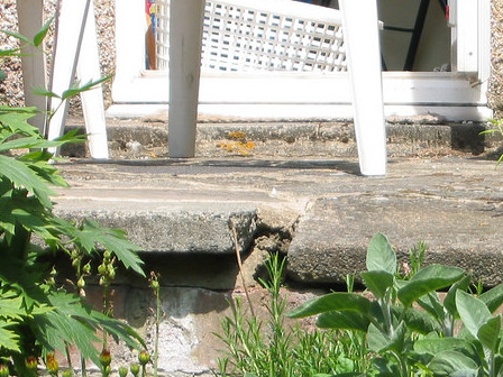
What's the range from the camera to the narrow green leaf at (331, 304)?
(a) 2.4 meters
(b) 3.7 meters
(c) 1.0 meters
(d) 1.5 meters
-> d
